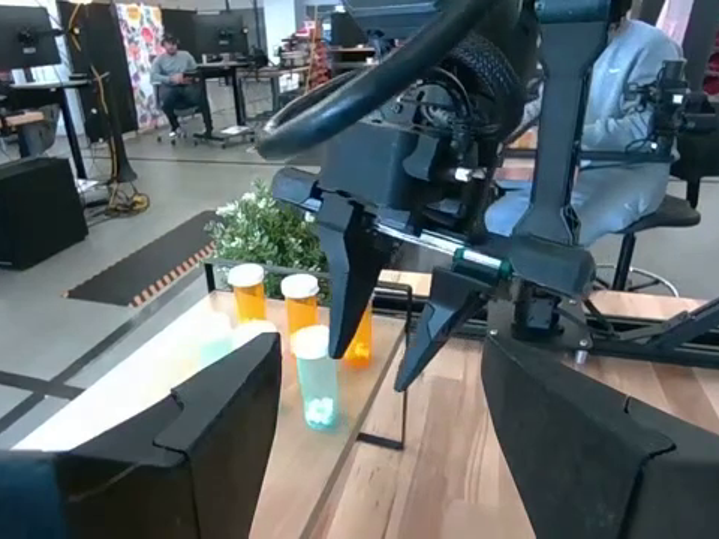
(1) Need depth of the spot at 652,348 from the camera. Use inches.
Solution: around 23.6 in
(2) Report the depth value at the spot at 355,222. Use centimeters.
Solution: around 26.4 cm
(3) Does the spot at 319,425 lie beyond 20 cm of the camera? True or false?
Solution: true
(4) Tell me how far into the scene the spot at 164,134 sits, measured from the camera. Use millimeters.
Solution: around 5871 mm
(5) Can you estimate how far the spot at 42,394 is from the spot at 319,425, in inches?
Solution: around 80.8 in
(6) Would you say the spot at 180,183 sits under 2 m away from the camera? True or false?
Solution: false
